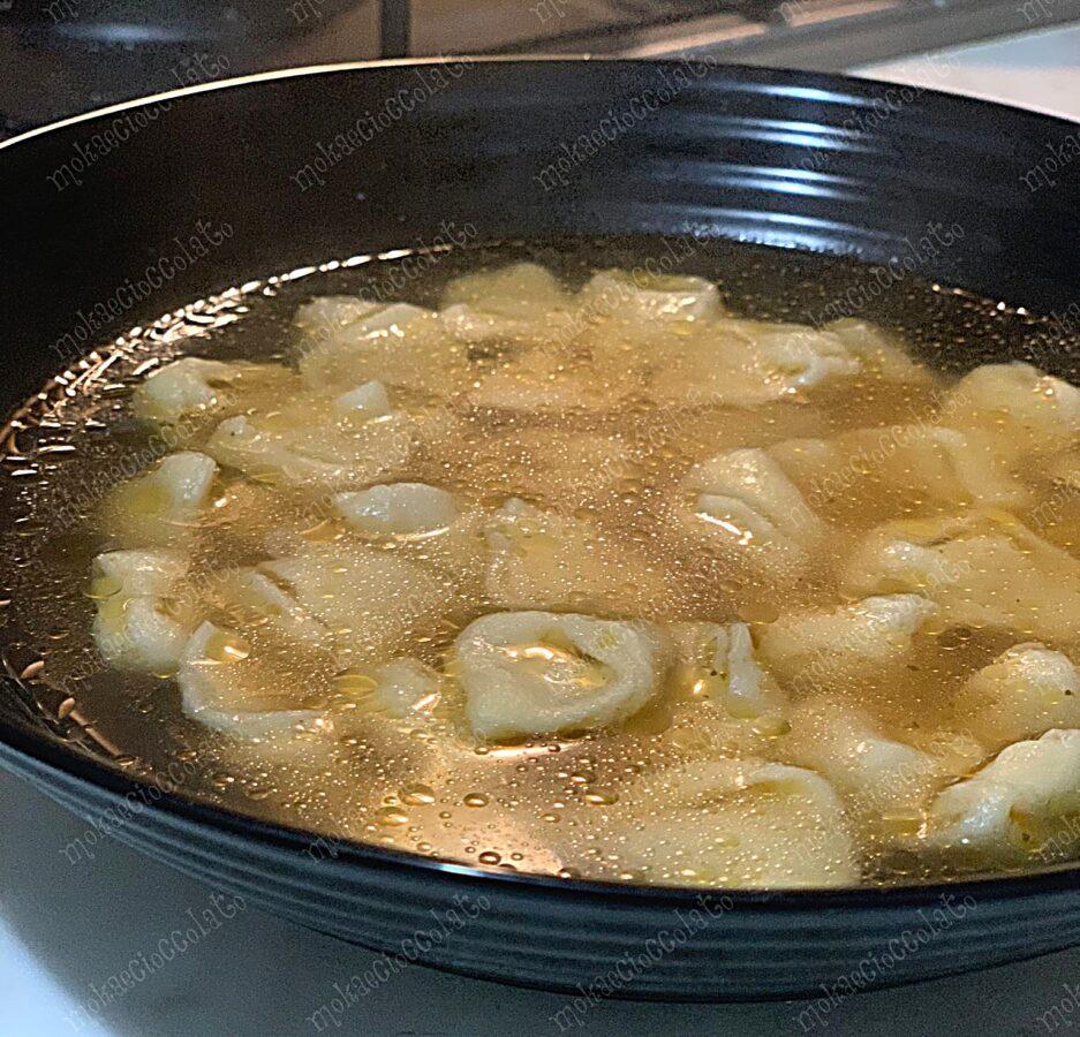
Tip to tip, the pasta dumpling at column 738, row 829 measures about 34 millimetres.
